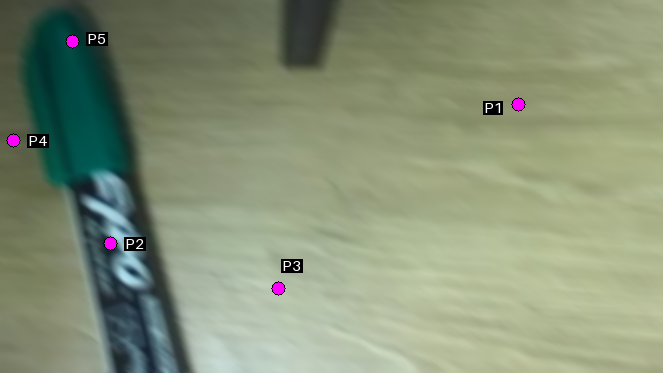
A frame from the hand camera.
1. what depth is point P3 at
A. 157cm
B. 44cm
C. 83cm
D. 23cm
D
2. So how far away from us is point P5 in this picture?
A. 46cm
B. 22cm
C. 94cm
B
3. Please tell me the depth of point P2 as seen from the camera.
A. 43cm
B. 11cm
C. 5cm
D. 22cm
D
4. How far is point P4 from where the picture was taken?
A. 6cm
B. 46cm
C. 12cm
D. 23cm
D
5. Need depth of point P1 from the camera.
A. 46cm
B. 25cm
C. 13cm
B
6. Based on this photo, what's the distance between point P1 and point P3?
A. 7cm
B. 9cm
B
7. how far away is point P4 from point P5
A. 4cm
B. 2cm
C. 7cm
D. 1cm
A
